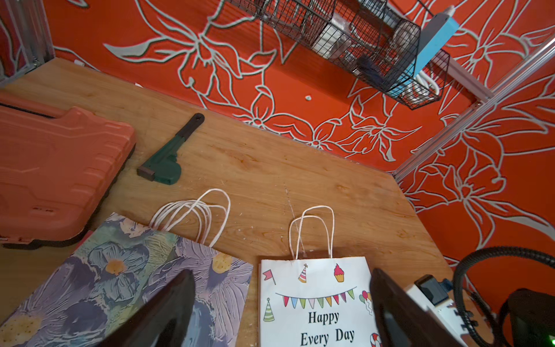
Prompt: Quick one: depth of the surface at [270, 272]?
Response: Around 12.7 in

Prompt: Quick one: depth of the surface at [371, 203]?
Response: Around 24.7 in

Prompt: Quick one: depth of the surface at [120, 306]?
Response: Around 8.1 in

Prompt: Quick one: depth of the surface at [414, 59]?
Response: Around 16.0 in

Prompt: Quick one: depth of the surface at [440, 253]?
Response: Around 24.8 in

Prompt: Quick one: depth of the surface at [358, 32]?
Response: Around 18.3 in

